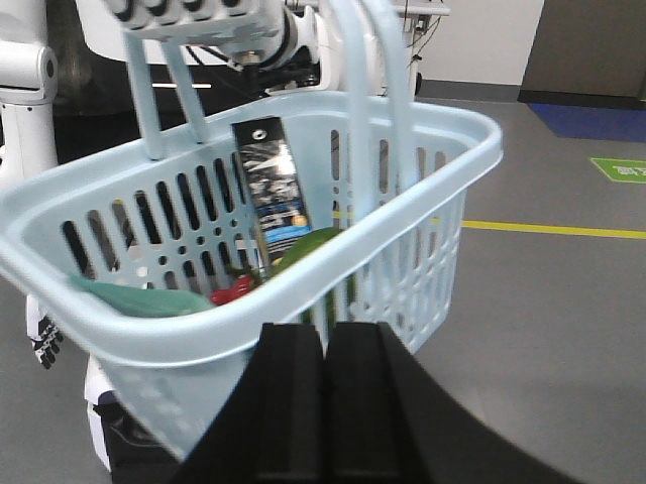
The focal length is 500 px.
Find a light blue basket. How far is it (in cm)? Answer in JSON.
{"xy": [198, 194], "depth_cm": 40.1}
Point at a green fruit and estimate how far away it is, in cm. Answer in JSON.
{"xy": [133, 301], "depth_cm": 26.4}
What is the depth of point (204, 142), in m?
0.402
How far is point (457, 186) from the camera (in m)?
0.306
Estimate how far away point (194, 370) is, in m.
0.221
